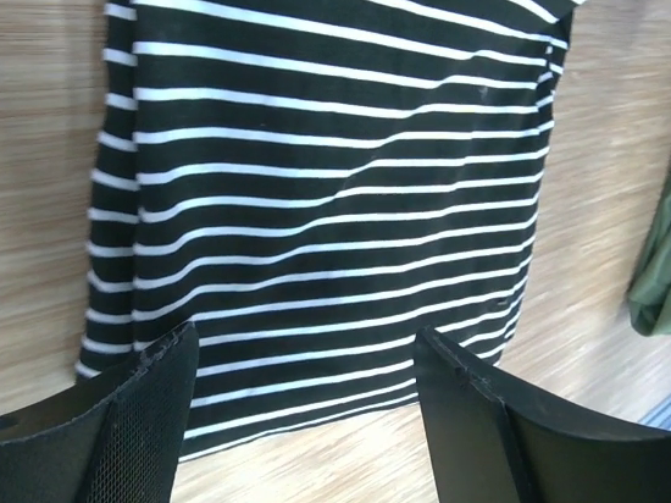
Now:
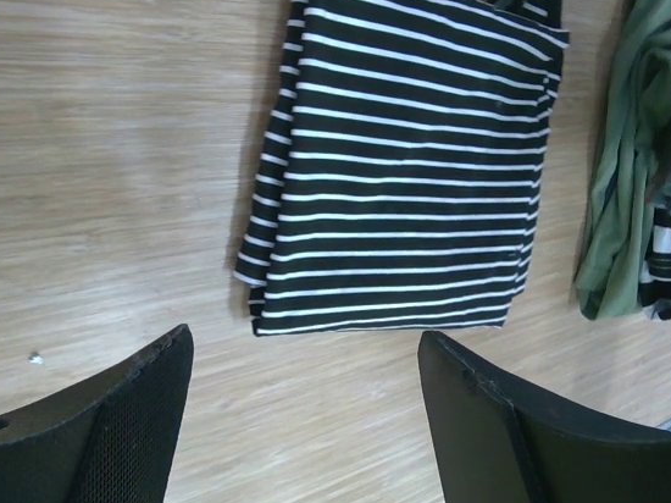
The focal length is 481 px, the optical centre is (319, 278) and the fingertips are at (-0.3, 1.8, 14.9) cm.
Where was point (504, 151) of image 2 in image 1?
[490, 159]
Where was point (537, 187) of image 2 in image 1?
[534, 205]
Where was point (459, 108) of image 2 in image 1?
[424, 103]
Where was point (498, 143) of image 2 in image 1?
[482, 147]
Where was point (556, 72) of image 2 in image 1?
[563, 37]
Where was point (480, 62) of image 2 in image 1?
[458, 33]
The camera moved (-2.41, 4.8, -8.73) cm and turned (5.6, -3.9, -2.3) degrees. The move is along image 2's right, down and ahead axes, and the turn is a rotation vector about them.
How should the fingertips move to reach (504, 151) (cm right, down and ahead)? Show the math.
Same point in image 1: (490, 159)
Lens distortion: small
Without the rotation = (490, 159) rotated by (-5.6, 3.9, 2.3) degrees = (528, 213)
Disparity in y = 213 - 151 = 62 px
Pixels from centre = 213 - 278 = -65 px
Depth = (focal length * move down - pixels from centre * move ahead) / disparity = (481 * 4.8 - (-65) * (-8.73)) / 62 = (2308.8 - 567.45) / 62 = 1741.35 / 62 = 28.1 cm
Right of the camera = (x - centre x) * depth / focal length = (504 - 319) * 28.1 / 481 = 10.8 cm
Down from the camera = (y - centre y) * depth / focal length = (151 - 278) * 28.1 / 481 = -7.4 cm
Offset = (right, down, depth) - fingertips = (10.8, -7.4, 28.1) - (-0.3, 1.8, 14.9) = (11.1, -9.2, 13.2) cm
Would closing now pinch that exact spot? no
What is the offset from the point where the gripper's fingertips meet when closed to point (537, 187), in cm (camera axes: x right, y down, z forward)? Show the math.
Same point in image 1: (534, 205)
Lens distortion: small
Without the rotation = (534, 205) rotated by (-5.6, 3.9, 2.3) degrees = (574, 260)
Disparity in y = 260 - 187 = 73 px
Pixels from centre = 260 - 278 = -18 px
Depth = (focal length * move down - pixels from centre * move ahead) / disparity = (481 * 4.8 - (-18) * (-8.73)) / 73 = (2308.8 - 157.14) / 73 = 2151.66 / 73 = 29.5 cm
Right of the camera = (x - centre x) * depth / focal length = (537 - 319) * 29.5 / 481 = 13.4 cm
Down from the camera = (y - centre y) * depth / focal length = (187 - 278) * 29.5 / 481 = -5.6 cm
Offset = (right, down, depth) - fingertips = (13.4, -5.6, 29.5) - (-0.3, 1.8, 14.9) = (13.7, -7.4, 14.6) cm
Would closing now pinch that exact spot? no
